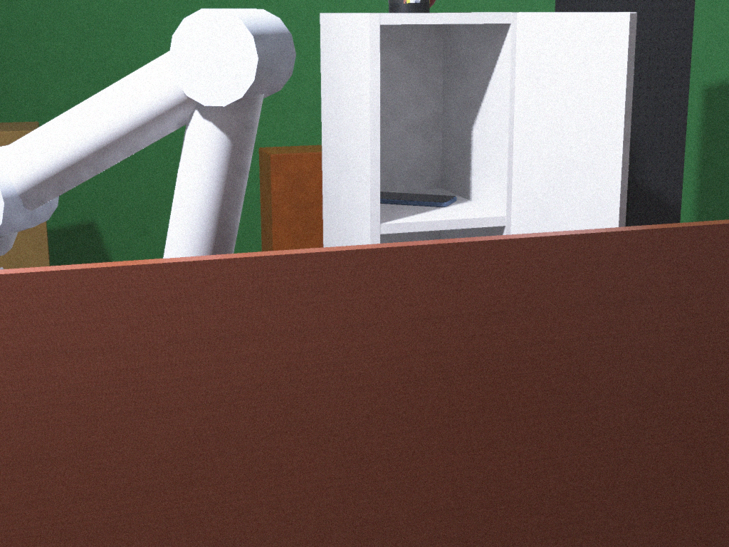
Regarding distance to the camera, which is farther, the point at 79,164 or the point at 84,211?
the point at 84,211

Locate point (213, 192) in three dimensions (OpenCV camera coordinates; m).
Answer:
(-0.173, -0.092, 1.208)

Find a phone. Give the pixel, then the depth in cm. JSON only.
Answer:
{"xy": [416, 199], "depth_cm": 175.7}

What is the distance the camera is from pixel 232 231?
1.244 m

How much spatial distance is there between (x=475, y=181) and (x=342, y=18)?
347 millimetres

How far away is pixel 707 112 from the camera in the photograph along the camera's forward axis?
3921 millimetres

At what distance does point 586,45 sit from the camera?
1479mm

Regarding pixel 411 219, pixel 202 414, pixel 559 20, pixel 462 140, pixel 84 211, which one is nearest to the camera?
pixel 202 414

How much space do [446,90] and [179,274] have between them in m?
0.926

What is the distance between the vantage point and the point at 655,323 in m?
1.237

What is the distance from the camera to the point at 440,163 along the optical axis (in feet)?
6.262

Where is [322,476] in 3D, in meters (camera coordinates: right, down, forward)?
(-0.046, 0.222, 1.158)

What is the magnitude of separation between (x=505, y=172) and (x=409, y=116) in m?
0.289

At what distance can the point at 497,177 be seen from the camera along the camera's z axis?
1.679m

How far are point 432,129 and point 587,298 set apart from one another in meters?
0.755

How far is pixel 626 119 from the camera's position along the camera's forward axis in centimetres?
144.4

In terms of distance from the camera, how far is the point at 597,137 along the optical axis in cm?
148.6

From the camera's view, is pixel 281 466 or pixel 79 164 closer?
pixel 281 466
